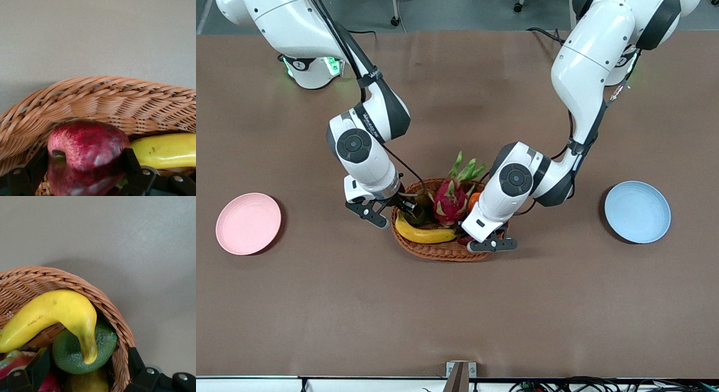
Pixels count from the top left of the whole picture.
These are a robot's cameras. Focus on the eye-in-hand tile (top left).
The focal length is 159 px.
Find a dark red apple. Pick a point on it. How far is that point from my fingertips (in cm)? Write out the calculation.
Where the fingertips would meet: pixel (86, 159), depth ≈ 16.4 cm
Dark red apple: pixel (86, 157), depth ≈ 12.0 cm
Forward = object depth - fingertip depth = 12.0 - 16.4 = -4.4 cm
Right of the fingertips ≈ 0.3 cm
Down from the fingertips ≈ -1.8 cm
Straight-line distance = √(forward² + right² + down²) = √((-4.4)² + 0.3² + (-1.8)²) = 4.8 cm
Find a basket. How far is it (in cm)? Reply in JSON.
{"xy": [98, 102], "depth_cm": 14.2}
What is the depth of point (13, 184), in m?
0.10
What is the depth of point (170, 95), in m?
0.14
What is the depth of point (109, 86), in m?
0.13
